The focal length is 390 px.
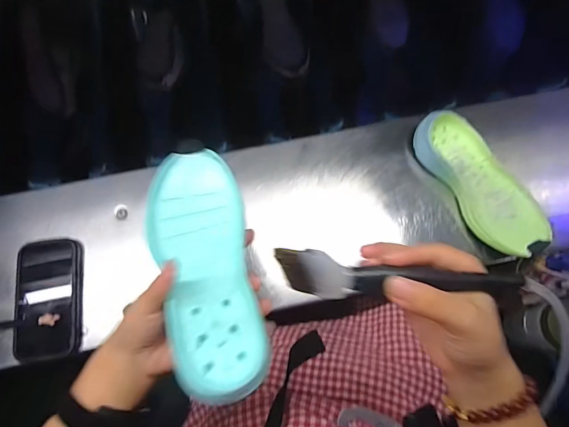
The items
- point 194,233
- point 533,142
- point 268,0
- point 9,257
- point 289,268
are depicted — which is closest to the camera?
point 289,268

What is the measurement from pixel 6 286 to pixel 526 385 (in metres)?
0.602

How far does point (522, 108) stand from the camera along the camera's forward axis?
0.611m

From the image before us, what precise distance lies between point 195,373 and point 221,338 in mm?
32

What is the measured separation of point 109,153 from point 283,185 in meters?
0.294

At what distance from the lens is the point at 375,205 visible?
559 millimetres

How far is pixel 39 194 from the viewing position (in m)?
0.561

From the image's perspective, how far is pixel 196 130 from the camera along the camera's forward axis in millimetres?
668

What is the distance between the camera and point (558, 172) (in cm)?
57.9

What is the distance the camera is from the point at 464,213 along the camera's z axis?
0.545 metres

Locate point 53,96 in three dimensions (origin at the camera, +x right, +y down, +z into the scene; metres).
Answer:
(-0.382, -0.194, 0.646)

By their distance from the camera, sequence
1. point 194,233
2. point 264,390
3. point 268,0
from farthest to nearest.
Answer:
point 268,0, point 264,390, point 194,233

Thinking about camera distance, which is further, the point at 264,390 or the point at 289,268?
the point at 264,390

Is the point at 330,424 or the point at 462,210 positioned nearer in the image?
the point at 330,424

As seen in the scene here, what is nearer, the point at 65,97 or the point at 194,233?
the point at 194,233

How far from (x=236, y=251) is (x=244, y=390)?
110mm

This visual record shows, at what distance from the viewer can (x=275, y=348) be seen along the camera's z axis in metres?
0.538

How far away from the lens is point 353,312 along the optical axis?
0.619 metres

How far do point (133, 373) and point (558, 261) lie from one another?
20.09 inches

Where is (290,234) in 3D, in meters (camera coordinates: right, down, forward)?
(0.009, 0.030, 0.544)

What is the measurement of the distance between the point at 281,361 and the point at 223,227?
257 mm

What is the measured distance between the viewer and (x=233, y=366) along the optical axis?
0.290 meters

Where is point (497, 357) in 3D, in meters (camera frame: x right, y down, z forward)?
(0.143, 0.096, 0.262)
